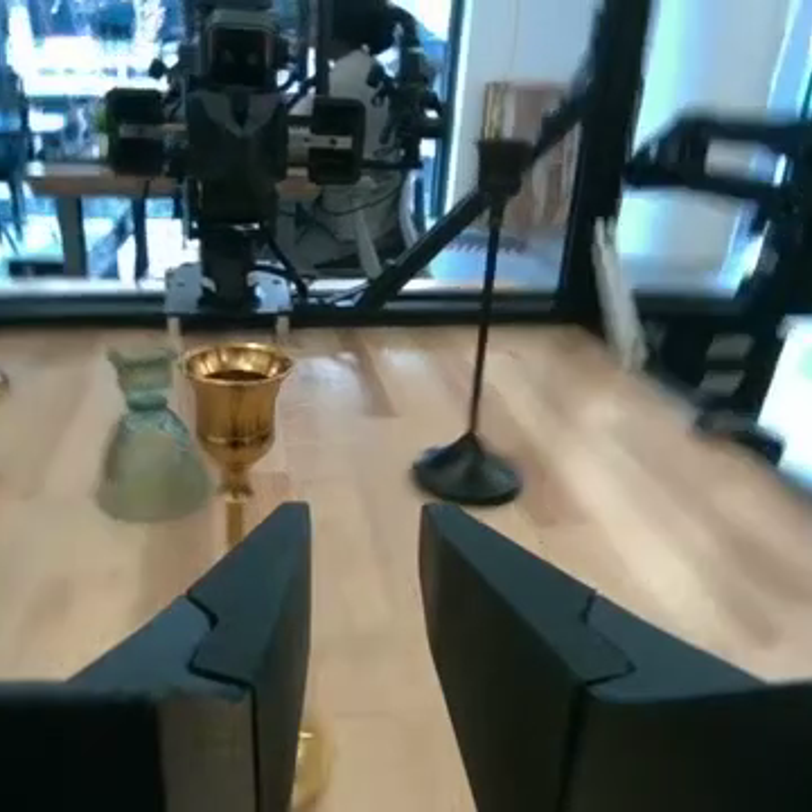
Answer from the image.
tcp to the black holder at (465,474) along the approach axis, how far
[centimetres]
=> around 33.6 cm
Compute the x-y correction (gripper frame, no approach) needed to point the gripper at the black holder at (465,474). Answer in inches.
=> right 3.7 in; down 5.7 in
